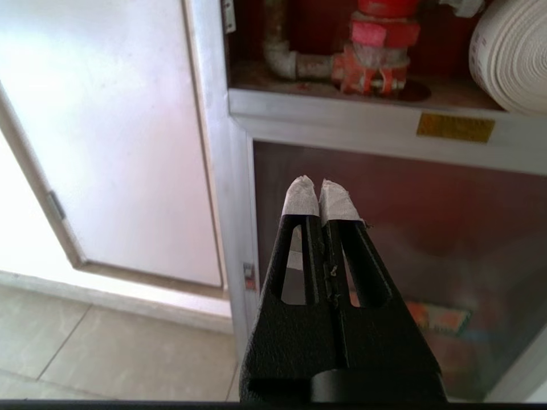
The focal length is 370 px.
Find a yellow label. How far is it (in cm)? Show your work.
Position in the image: (462, 128)
Opposite edges: (419, 123), (492, 131)
Size in the image = √((492 - 419)² + (131 - 123)²) = 73 px
Real size ≈ 9.2 cm
Depth = focal length · real size / size in the image = 370 · 9.2 / 73 = 46.6 cm
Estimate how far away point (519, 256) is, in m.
0.593
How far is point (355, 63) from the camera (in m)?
0.521
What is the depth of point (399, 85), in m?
0.510
